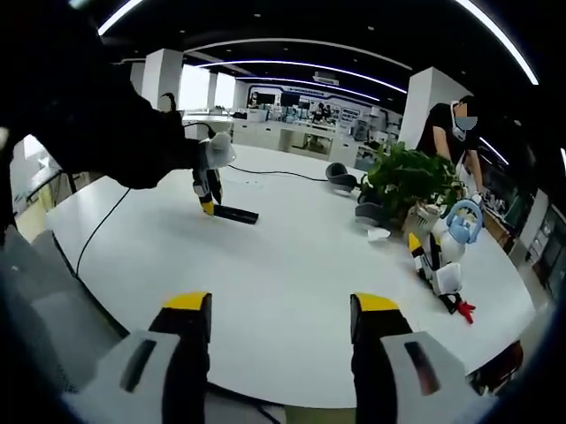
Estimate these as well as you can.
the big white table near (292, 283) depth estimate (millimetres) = 329
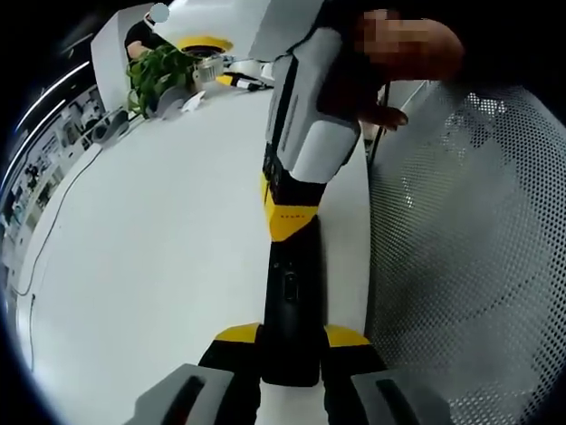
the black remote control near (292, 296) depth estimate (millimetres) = 117
